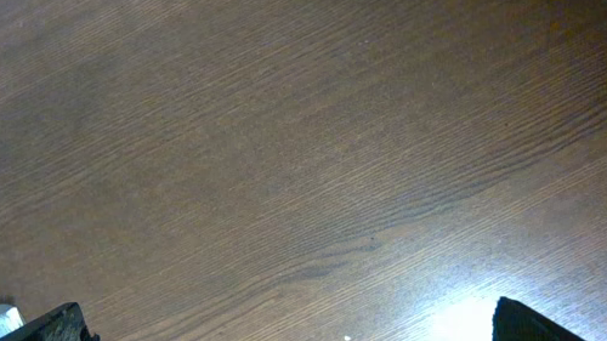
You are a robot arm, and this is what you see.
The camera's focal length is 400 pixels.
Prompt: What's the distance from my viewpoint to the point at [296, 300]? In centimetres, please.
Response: Roughly 34.7 centimetres.

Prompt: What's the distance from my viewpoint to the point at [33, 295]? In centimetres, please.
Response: Roughly 33.1 centimetres.

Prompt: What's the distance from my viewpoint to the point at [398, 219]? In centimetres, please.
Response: Roughly 36.0 centimetres.

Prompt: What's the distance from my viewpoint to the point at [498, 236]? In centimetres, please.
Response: Roughly 36.6 centimetres.

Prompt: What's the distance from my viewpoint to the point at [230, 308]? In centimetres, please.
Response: Roughly 34.2 centimetres.

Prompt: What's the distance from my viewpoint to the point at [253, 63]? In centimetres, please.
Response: Roughly 36.4 centimetres.

